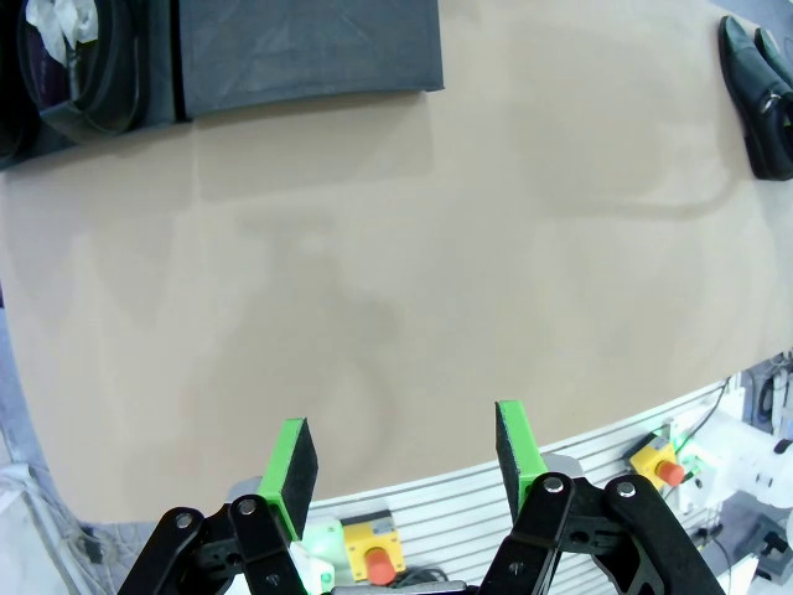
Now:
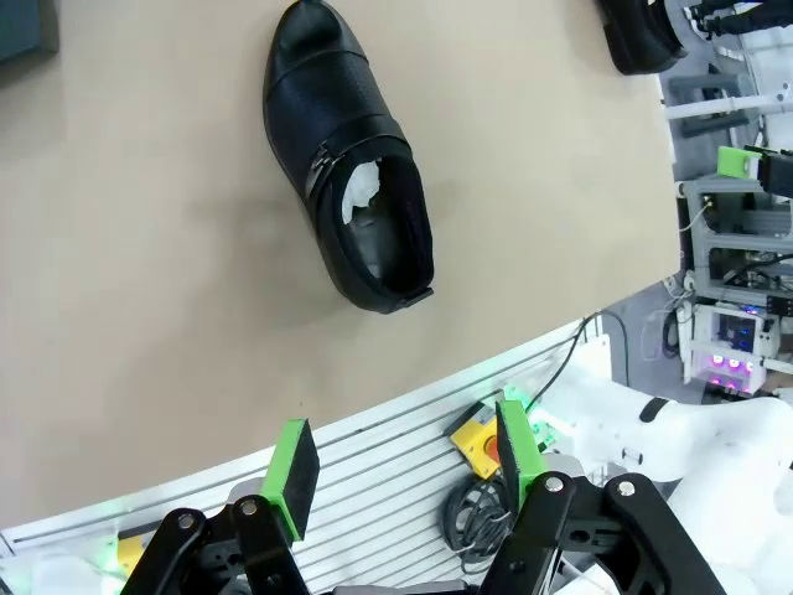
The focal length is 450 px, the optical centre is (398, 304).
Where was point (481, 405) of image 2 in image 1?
[654, 436]
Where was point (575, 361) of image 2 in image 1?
[722, 406]
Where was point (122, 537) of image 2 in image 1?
[346, 523]
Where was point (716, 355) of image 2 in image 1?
out of view
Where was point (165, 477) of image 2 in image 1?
[458, 465]
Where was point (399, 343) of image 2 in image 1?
[640, 374]
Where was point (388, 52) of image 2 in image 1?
[655, 151]
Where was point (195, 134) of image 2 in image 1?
[537, 193]
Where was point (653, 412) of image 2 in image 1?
[784, 446]
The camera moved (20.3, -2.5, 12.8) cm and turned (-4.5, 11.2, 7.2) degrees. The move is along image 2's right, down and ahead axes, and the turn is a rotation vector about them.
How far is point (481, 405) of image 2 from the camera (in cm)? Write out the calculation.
Same point in image 1: (654, 436)
Lens distortion: too large to triangulate
Depth ≈ 64.2 cm
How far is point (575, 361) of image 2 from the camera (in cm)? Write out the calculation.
Same point in image 1: (722, 406)
Lens distortion: too large to triangulate
Depth ≈ 69.7 cm
